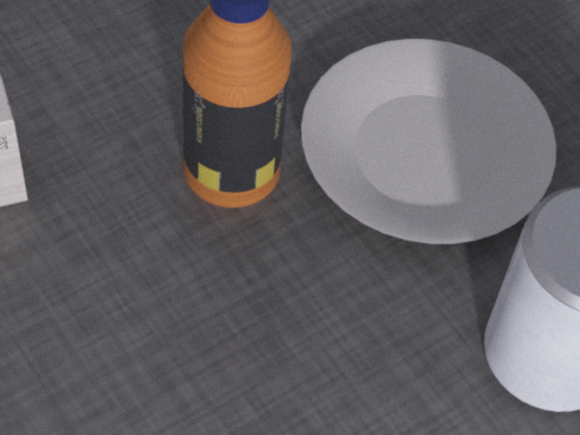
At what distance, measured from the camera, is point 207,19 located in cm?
67.8

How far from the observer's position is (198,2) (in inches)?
33.90

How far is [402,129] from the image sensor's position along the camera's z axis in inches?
31.86

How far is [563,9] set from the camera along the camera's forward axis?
87.7 cm

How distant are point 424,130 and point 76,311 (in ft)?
0.77

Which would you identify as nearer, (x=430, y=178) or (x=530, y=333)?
(x=530, y=333)

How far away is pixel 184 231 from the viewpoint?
76.4 cm

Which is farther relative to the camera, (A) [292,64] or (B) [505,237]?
(A) [292,64]

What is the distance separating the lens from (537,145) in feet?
2.61

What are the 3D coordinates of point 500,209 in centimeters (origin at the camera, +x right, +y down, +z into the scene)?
(12.0, -0.4, 76.9)

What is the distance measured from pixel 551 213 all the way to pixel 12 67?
13.85 inches

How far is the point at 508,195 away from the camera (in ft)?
2.55

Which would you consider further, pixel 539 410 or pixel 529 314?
pixel 539 410

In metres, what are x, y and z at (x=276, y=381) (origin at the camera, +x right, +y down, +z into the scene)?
(-0.007, 0.086, 0.716)

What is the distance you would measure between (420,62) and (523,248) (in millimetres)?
215

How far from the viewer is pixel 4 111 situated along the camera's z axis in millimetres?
710

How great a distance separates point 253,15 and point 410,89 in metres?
0.19
